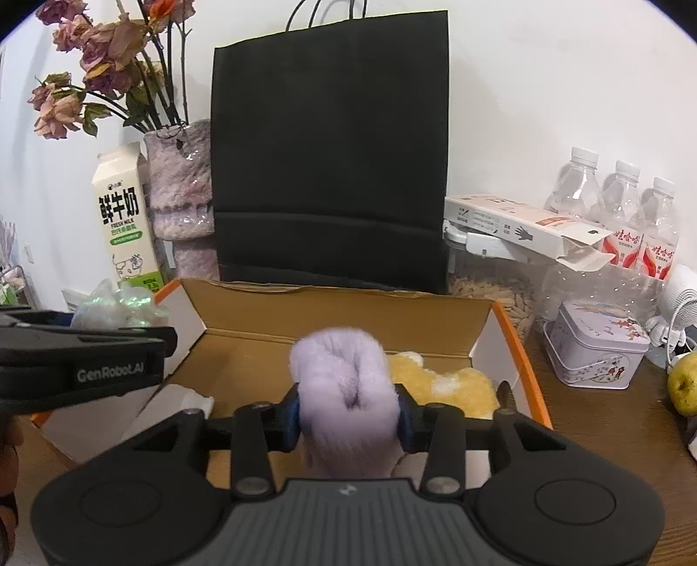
camera distance pixel (x=436, y=264) minus the lilac fluffy roll @ (x=343, y=383)	6.6 inches
the tin @ (x=594, y=348) compared to pixel (x=258, y=413), nearer	pixel (x=258, y=413)
shallower of pixel (x=197, y=118) and the cardboard box @ (x=509, y=343)	the cardboard box @ (x=509, y=343)
pixel (x=114, y=133) depth beyond pixel (x=268, y=166)	6.2 inches
the lilac fluffy roll @ (x=343, y=383) ↔ the tin @ (x=594, y=348) distance	10.3 inches
pixel (x=427, y=60) vs pixel (x=550, y=177) closest	pixel (x=427, y=60)
spatial distance the cardboard box @ (x=509, y=343) to pixel (x=436, y=264)	3.9 inches
